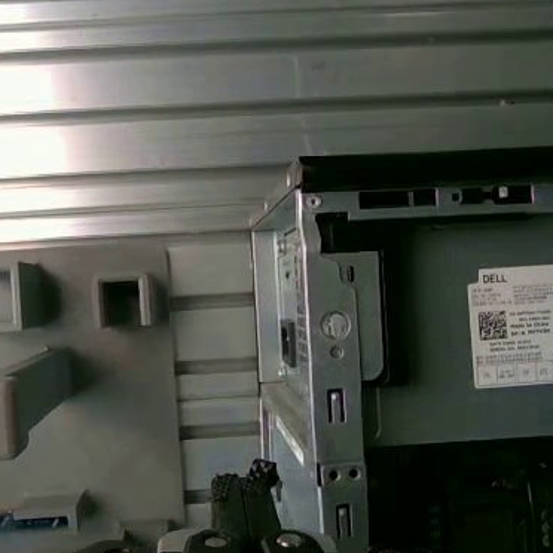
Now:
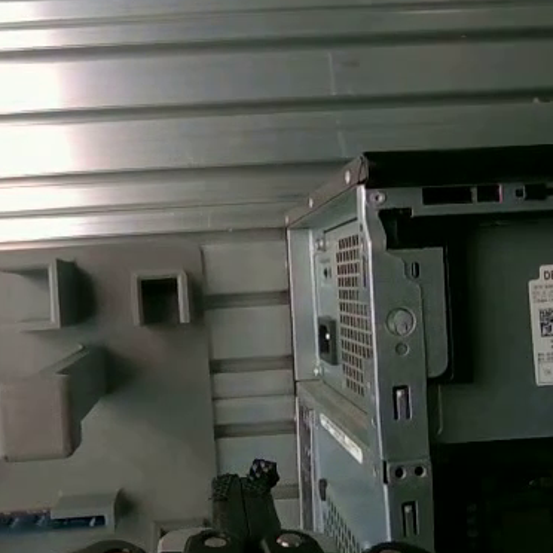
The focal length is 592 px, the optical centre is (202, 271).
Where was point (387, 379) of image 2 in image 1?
[321, 382]
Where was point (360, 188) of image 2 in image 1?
[297, 192]
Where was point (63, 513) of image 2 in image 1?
[26, 514]
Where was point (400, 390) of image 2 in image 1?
[335, 393]
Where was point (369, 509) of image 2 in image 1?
[308, 511]
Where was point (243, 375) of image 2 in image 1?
[209, 376]
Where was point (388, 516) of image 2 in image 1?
[322, 519]
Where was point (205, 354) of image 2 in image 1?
[170, 356]
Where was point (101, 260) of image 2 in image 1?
[66, 263]
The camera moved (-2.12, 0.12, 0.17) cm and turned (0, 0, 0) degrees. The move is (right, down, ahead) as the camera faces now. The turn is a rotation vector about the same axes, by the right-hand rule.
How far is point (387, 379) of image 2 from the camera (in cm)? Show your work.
Match in image 1: (321, 382)
Lens distortion: small
Corrected for the turn = (321, 382) rotated by (0, 0, 0) degrees = (321, 382)
Shift in x = 321 - 387 = -66 px
Pixels from centre = 321 - 202 = 119 px
Depth = (focal length × move right - pixels from centre × move ahead) / shift = (592 × (-2.12) - 119 × 0.17) / (-66) = (-1255.04 - 20.23) / (-66) = -1275.27 / (-66) = 19.3 cm
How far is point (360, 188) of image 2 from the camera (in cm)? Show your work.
Match in image 1: (297, 192)
Lens distortion: small
Corrected for the turn = (297, 192) rotated by (0, 0, 0) degrees = (297, 192)
Shift in x = 297 - 360 = -63 px
Pixels from centre = 297 - 202 = 95 px
Depth = (focal length × move right - pixels from centre × move ahead) / shift = (592 × (-2.12) - 95 × 0.17) / (-63) = (-1255.04 - 16.15) / (-63) = -1271.19 / (-63) = 20.2 cm
